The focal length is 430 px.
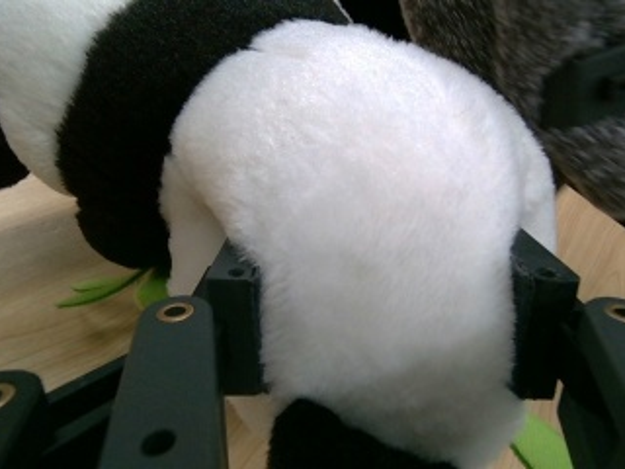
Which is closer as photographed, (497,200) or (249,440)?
(497,200)

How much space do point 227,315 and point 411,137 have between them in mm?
47

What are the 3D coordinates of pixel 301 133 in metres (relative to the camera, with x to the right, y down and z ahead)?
(-0.002, -0.019, 0.082)

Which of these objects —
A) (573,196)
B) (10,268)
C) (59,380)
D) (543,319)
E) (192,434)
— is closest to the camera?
(192,434)

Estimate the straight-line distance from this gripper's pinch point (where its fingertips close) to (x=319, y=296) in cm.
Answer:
3.5

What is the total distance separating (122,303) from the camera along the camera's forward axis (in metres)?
0.20

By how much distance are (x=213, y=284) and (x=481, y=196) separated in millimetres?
53

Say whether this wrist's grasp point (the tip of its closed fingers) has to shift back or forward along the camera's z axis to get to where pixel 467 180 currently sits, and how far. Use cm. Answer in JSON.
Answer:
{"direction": "back", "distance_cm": 3.2}

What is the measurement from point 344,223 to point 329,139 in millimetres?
16

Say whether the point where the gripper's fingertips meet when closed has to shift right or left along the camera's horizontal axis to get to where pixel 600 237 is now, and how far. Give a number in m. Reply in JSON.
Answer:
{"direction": "right", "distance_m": 0.275}

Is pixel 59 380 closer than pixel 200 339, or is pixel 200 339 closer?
pixel 200 339

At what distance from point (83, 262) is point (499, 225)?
0.20 meters

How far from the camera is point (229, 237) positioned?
8.7cm

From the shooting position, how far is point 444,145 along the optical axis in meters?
0.08

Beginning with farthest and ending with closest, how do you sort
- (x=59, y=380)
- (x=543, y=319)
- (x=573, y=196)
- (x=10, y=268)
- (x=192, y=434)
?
(x=573, y=196)
(x=10, y=268)
(x=59, y=380)
(x=543, y=319)
(x=192, y=434)

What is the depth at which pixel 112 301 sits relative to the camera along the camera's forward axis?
200mm

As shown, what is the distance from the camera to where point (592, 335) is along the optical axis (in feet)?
0.20

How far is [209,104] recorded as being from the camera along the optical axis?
0.288 ft

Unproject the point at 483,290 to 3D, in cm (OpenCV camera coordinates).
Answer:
(3.2, 1.0, 7.8)

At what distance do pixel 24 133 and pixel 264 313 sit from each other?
0.09 meters

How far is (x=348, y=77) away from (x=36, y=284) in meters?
0.18

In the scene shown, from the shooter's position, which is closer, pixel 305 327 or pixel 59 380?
pixel 305 327

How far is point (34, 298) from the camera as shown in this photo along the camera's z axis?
0.19 m

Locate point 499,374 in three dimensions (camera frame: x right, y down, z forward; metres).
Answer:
(0.035, 0.026, 0.078)

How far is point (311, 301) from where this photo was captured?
0.264 ft

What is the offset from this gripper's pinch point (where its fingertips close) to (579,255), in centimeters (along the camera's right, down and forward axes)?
(22.8, 1.7, 26.2)

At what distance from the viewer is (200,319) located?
0.07 meters
